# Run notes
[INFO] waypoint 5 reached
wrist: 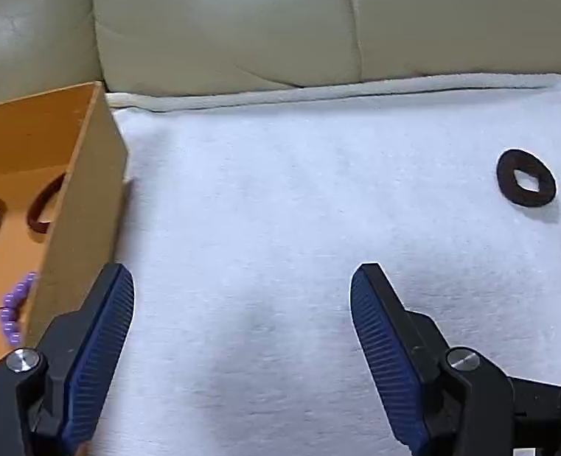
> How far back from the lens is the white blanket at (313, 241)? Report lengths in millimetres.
247 millimeters
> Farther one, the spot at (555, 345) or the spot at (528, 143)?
The spot at (528, 143)
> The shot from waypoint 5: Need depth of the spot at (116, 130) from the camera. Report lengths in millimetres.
274 millimeters
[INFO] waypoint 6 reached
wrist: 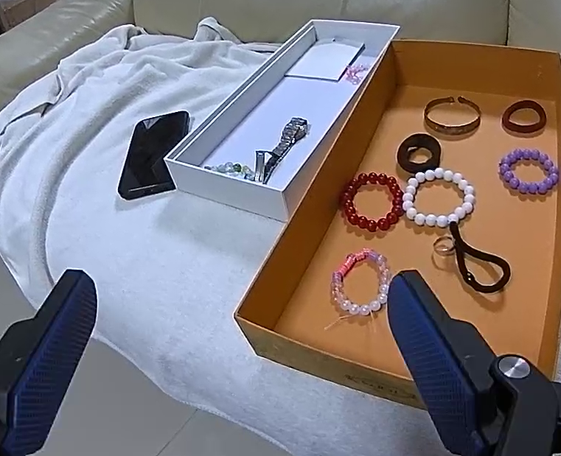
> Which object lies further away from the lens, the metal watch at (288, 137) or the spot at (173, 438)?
The spot at (173, 438)
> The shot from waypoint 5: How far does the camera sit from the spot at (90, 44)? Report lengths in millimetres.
397 millimeters
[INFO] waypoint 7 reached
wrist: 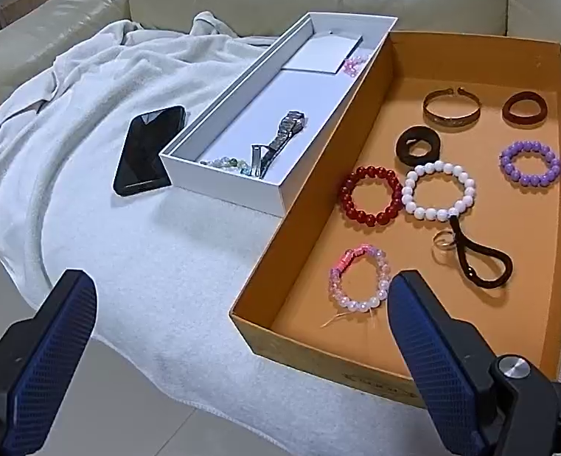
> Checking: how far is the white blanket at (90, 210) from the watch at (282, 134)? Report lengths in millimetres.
222 millimeters
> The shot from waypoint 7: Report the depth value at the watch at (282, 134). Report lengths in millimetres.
459 millimeters
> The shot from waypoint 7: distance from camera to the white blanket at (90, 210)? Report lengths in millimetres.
461 millimeters
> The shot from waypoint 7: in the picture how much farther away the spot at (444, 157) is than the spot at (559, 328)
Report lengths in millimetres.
166 millimeters
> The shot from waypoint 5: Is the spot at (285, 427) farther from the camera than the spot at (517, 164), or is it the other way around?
The spot at (517, 164)
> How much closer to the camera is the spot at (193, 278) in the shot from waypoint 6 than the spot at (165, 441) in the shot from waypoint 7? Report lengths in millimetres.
326 millimeters
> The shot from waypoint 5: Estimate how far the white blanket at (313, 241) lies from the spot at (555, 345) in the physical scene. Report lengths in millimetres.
141 millimeters
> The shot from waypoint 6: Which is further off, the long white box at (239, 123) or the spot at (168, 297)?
The long white box at (239, 123)
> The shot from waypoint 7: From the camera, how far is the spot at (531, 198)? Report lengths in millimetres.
340 millimeters
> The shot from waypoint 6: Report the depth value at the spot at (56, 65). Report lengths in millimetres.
732 millimeters
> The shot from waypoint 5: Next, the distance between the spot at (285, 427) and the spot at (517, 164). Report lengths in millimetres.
217 millimeters
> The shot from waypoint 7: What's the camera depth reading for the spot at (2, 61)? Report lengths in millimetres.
680 millimeters
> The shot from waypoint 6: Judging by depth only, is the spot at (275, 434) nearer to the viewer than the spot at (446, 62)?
Yes
